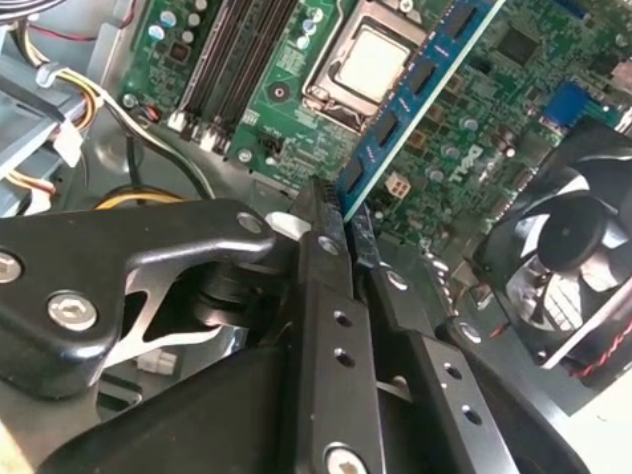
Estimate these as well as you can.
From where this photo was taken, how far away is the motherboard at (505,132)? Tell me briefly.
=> About 316 millimeters.
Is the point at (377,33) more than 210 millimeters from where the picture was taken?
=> Yes.
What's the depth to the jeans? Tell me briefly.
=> No jeans in view, so I can't say.
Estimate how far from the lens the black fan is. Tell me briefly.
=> About 226 millimeters from the camera.
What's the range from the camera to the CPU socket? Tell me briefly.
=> Estimated at 287 millimeters.
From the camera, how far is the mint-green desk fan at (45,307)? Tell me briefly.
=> I don't see any mint-green desk fan in this image.
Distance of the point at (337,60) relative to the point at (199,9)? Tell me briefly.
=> approx 76 millimeters
